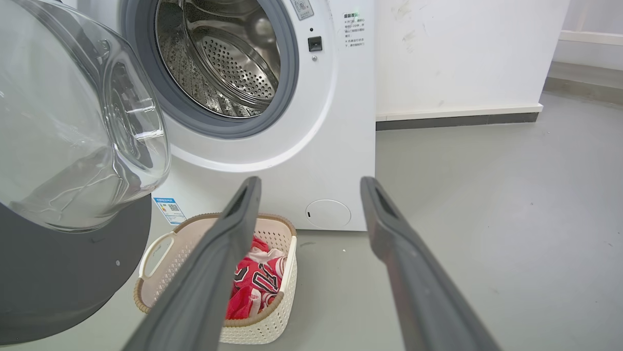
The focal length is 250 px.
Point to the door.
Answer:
(46, 275)

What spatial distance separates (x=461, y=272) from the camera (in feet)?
1.875

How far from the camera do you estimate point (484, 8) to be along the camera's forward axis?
2.627 ft

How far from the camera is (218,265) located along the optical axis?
0.239 ft

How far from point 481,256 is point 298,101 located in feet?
1.802

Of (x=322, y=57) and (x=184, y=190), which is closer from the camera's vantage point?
(x=322, y=57)

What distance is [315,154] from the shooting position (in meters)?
0.530

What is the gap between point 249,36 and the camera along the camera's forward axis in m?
0.764

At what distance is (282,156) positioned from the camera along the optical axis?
556mm

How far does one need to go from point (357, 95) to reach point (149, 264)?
2.335 feet

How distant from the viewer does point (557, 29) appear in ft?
2.630

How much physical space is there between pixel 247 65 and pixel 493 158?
88.7cm

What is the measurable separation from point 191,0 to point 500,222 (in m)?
1.067

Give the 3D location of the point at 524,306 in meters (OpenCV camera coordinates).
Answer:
(0.420, 0.259, 0.496)

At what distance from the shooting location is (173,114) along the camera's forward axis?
0.542m

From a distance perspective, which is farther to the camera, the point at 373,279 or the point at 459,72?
the point at 459,72

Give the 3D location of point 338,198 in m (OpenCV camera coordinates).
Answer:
(0.062, 0.054, 0.601)

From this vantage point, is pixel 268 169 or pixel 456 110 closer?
pixel 268 169
